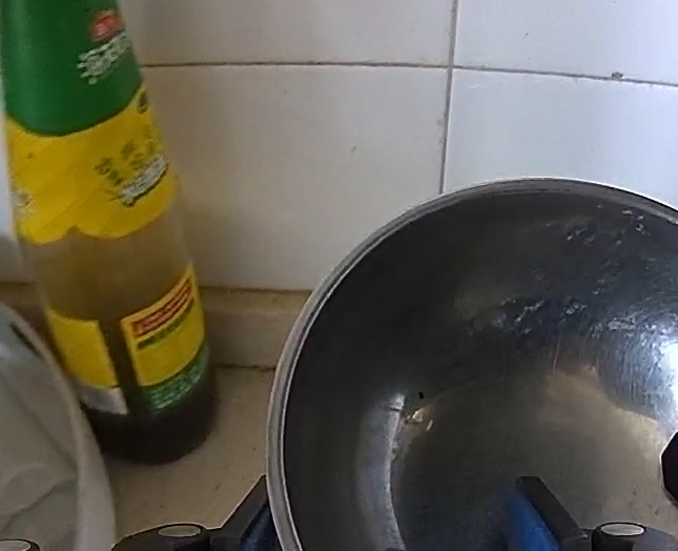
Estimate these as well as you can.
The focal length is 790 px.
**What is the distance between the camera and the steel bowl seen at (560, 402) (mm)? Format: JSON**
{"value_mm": 155}

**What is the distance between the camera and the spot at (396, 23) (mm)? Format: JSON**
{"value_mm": 299}

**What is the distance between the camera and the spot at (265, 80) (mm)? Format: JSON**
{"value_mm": 319}

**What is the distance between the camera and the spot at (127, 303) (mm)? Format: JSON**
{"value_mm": 295}

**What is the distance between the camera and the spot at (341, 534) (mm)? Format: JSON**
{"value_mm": 126}

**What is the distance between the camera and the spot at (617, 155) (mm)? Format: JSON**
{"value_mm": 328}

